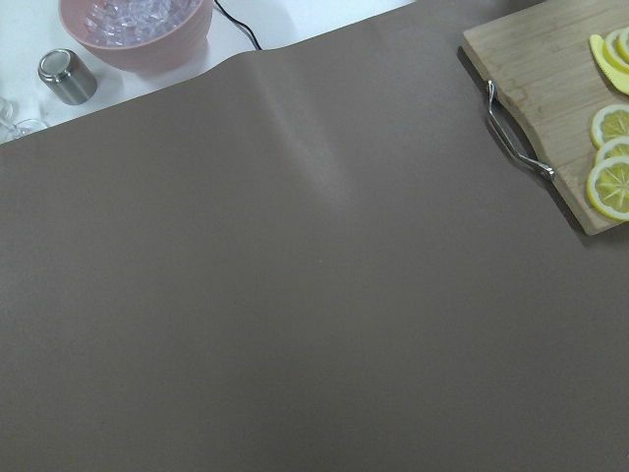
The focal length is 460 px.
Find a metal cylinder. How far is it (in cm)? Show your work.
Position in the image: (68, 78)
Endpoints: (52, 91), (82, 62)
Span in pixels = sqrt((82 - 52)^2 + (91 - 62)^2) = 42 px
Physical span: about 5.7 cm
Depth = focal length * physical span / span in pixels = 460 * 5.7 / 42 = 62.4 cm
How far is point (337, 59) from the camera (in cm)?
49.6
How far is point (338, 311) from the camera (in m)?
0.398
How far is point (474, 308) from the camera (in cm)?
38.8
